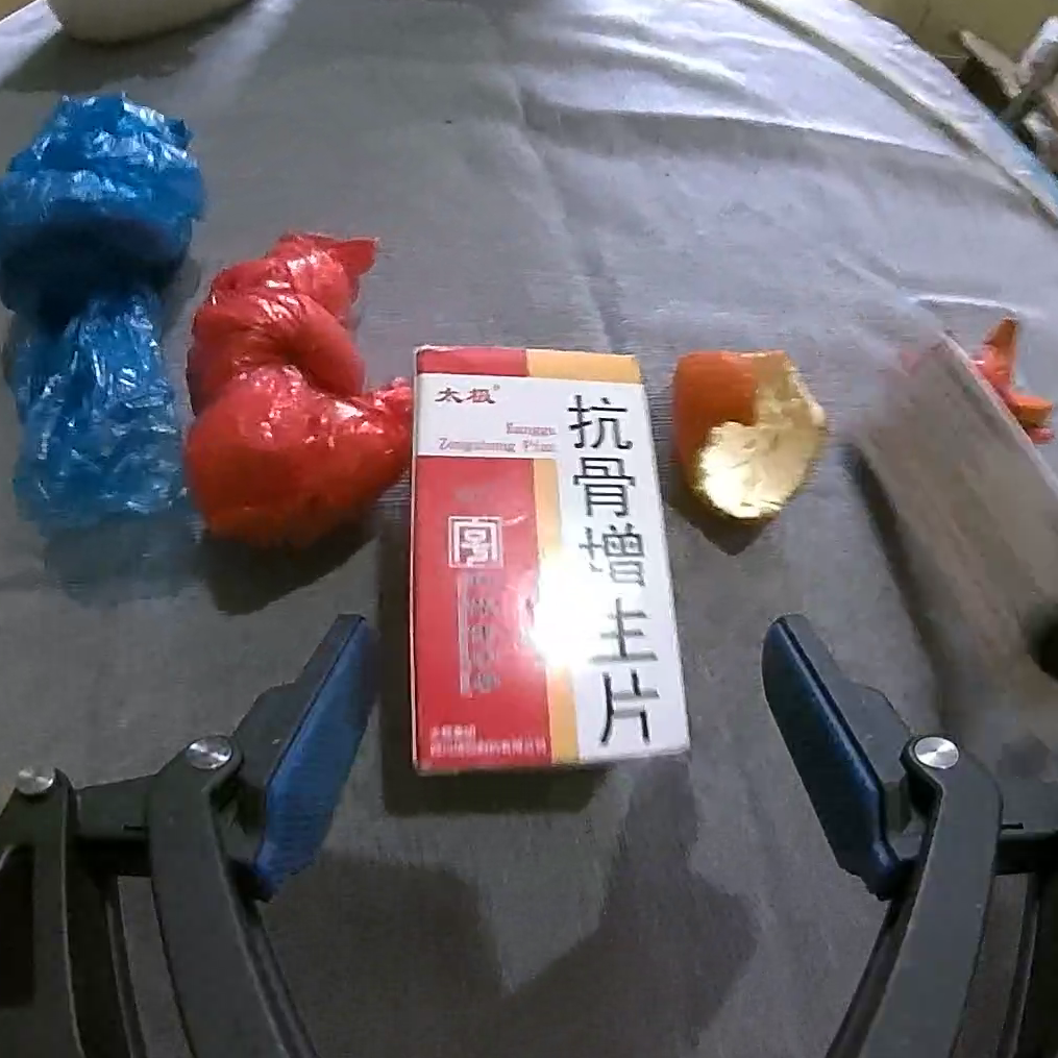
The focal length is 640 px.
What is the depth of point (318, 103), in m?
0.223
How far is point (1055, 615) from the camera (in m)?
0.130
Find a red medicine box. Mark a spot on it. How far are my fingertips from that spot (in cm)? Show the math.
Where the fingertips would meet: pixel (564, 625), depth ≈ 13.1 cm
Red medicine box: pixel (543, 551), depth ≈ 11.2 cm
Ahead = object depth − fingertip depth = 11.2 − 13.1 = -1.9 cm
Right of the fingertips ≈ -0.4 cm
Down from the fingertips ≈ -1.8 cm
Total distance = √(ahead² + right² + down²) = √((-1.9)² + (-0.4)² + (-1.8)²) = 2.6 cm
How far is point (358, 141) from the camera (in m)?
0.216
